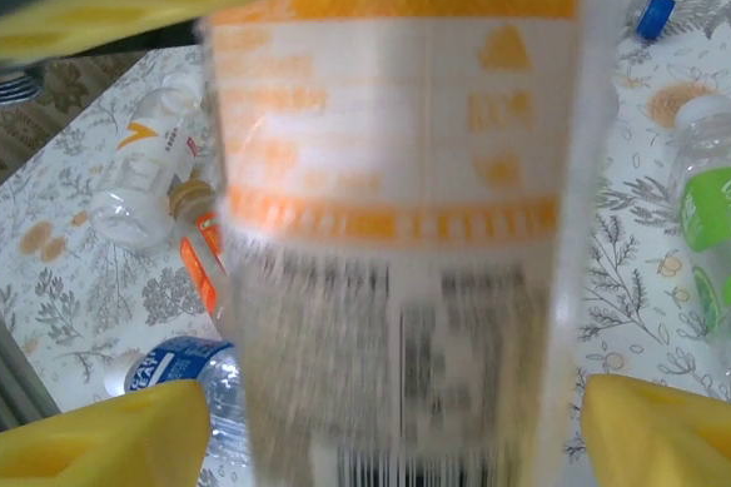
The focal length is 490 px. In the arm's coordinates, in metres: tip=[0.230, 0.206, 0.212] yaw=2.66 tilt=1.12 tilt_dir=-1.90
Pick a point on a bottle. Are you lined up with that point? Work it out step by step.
Bottle: pixel (729, 172)
Spot straight below the gripper: (395, 402)
Offset right in the picture ≈ 0.138 m
Offset up in the picture ≈ 0.136 m
Picture right, in the arm's axes = (cos(yaw), sin(yaw)) = (cos(2.66), sin(2.66)) = (-0.886, 0.463)
Picture up, in the arm's axes = (-sin(yaw), cos(yaw)) = (-0.463, -0.886)
Move = offset right × picture right + offset up × picture up = 0.138 × (-0.886, 0.463) + 0.136 × (-0.463, -0.886) = (-0.185, -0.057) m
Target = tip + move = (0.230, 0.206) + (-0.185, -0.057) = (0.045, 0.149) m
Length of the move = √((-0.185)² + (-0.057)²) = 0.194 m
Lined up (within 0.02 m)? 0.194 ≥ 0.02, so no
